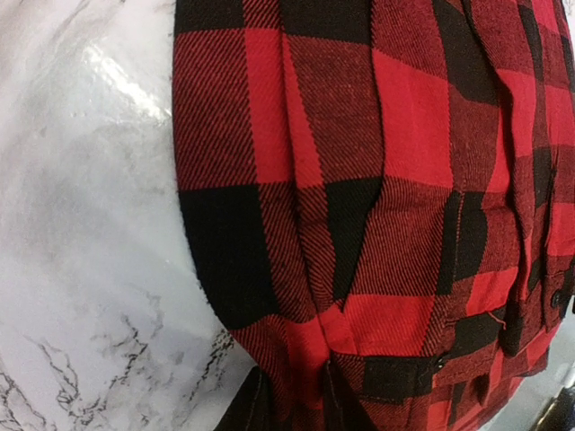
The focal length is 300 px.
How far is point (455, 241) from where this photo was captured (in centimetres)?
9.1

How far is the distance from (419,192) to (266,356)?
0.07 m

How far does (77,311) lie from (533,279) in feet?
0.71

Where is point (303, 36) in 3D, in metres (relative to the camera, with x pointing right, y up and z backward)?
(0.003, 0.046, -0.066)

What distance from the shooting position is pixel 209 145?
0.07 metres

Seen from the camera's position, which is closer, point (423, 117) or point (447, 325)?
point (423, 117)

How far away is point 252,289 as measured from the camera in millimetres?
81

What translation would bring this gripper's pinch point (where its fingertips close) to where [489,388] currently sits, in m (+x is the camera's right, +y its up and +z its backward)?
(0.115, -0.045, -0.041)

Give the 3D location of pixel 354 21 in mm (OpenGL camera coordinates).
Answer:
(17, 55, -69)

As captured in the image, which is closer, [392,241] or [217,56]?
[217,56]

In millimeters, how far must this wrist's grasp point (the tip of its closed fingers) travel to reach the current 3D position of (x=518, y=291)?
119

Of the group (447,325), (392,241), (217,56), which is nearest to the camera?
(217,56)

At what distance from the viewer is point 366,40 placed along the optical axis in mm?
72

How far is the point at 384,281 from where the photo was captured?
89 mm

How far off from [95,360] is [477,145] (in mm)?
148

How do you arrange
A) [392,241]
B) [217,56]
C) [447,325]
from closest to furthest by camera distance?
1. [217,56]
2. [392,241]
3. [447,325]

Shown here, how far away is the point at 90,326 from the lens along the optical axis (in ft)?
0.23

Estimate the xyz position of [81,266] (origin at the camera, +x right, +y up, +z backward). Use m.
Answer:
(-0.057, -0.012, -0.067)

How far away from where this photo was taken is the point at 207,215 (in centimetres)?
7.5

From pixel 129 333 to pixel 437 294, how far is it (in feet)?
0.31

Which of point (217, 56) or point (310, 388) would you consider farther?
point (310, 388)

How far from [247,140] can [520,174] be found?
0.385 ft

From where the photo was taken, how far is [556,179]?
0.440 feet

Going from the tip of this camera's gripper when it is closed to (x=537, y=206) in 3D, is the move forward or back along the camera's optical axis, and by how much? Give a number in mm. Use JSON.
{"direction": "forward", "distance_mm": 37}

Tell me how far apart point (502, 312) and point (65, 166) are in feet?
0.58

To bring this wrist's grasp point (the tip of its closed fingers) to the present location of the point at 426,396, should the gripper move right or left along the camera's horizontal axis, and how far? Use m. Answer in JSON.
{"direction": "right", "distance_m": 0.046}

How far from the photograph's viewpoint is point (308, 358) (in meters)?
0.09
